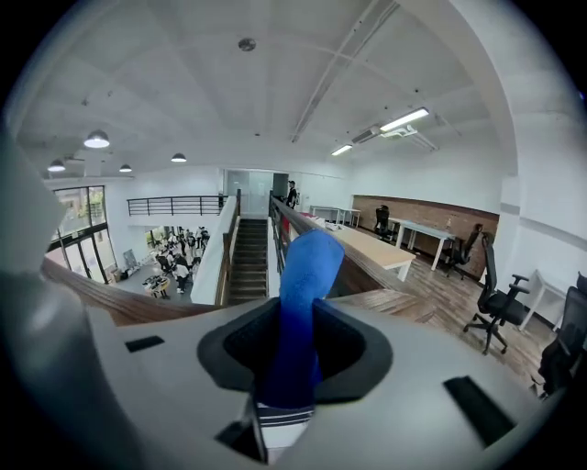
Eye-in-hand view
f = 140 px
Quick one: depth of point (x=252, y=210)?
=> 743 cm.
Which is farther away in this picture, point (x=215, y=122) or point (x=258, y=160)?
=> Point (x=258, y=160).
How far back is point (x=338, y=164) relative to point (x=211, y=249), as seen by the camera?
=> 282 cm.
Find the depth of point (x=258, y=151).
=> 522 cm.
